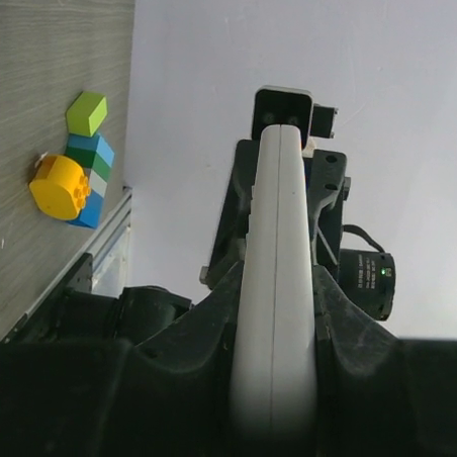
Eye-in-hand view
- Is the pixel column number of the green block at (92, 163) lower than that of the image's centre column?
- Yes
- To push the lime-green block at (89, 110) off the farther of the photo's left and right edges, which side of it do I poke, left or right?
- Left
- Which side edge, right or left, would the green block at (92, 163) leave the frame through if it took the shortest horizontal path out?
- Left
